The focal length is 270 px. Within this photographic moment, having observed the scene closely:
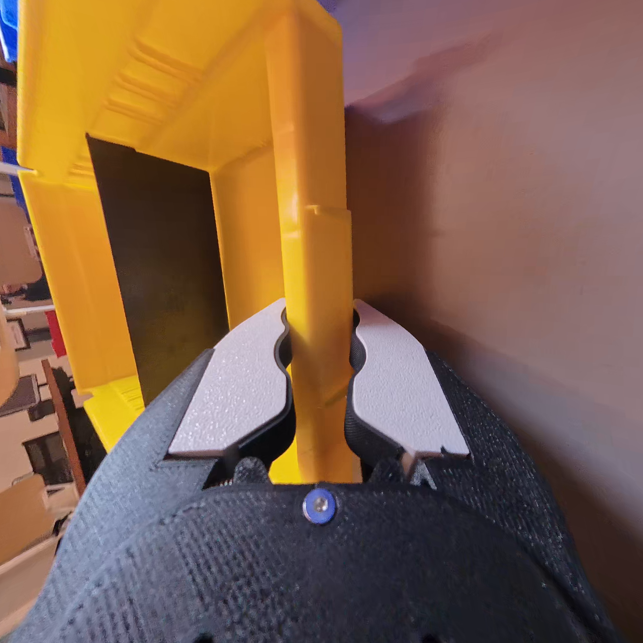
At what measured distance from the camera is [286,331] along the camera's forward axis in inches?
4.07

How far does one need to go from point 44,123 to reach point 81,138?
0.055 ft

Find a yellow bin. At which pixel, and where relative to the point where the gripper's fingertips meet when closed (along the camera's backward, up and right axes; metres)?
(309, 195), offset (0.053, 0.034, -0.004)

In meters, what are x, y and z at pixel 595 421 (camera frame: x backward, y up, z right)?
(-0.092, -0.034, 0.093)

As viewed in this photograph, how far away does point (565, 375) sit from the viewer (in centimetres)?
9.5

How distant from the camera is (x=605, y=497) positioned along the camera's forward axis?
9.4cm

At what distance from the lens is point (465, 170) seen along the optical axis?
10.4 centimetres

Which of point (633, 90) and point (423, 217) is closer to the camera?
point (633, 90)

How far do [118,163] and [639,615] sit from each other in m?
0.313

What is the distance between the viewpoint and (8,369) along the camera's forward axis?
0.857 feet

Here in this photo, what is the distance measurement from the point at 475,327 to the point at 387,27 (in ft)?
0.425

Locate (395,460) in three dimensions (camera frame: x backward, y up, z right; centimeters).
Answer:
(-6.4, -3.3, 1.7)

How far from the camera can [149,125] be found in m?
0.147

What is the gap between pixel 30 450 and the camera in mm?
1981

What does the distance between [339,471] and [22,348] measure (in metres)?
2.810

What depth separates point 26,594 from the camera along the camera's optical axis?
125.77 inches

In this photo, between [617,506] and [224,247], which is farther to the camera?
[224,247]

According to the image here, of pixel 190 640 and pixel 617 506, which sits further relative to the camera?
pixel 617 506
